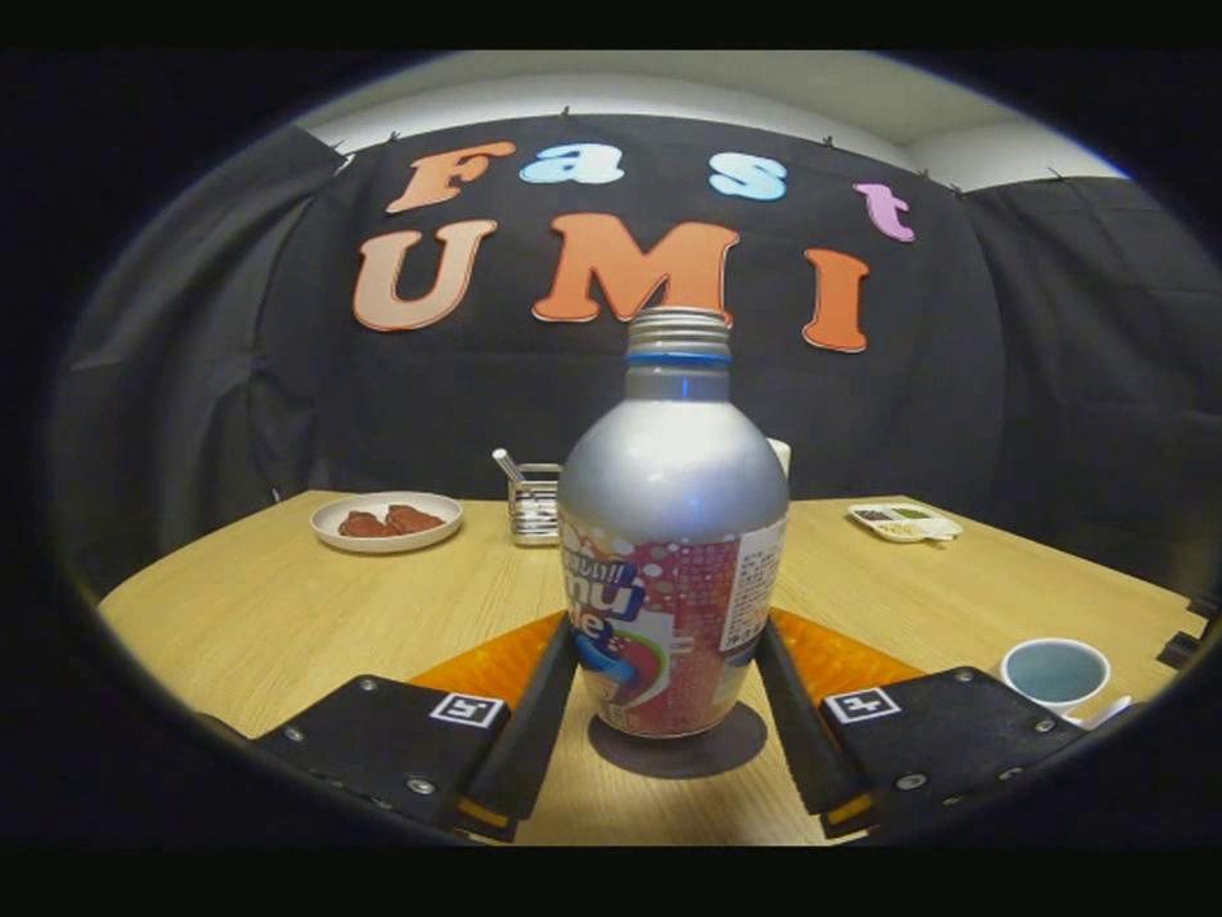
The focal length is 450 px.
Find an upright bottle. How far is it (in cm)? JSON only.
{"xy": [671, 552], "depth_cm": 9.6}
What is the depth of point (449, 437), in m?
0.668
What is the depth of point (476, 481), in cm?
69.5
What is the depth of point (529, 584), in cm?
31.7
